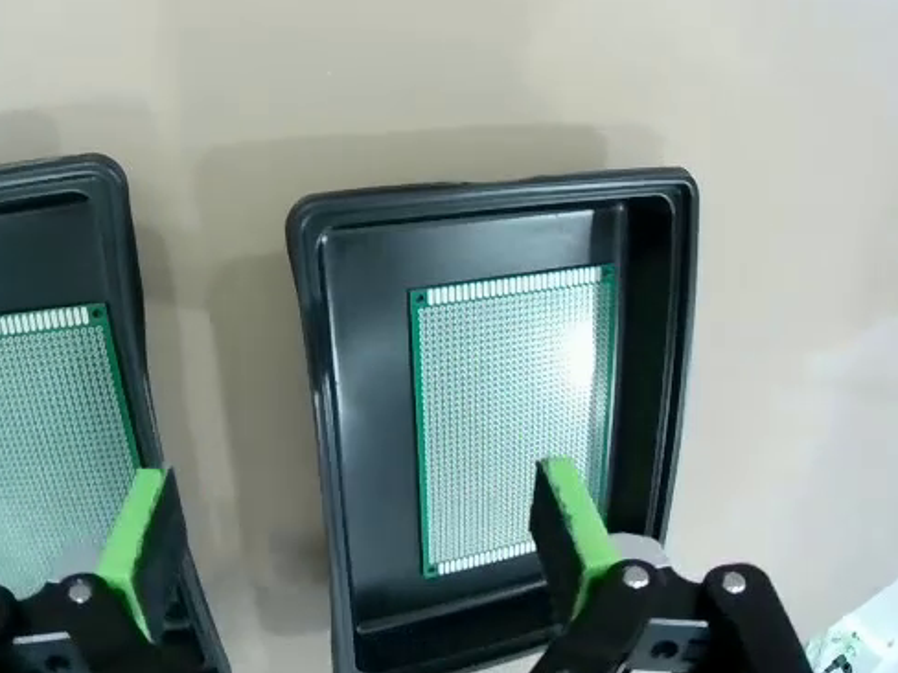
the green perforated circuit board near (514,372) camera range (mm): 238
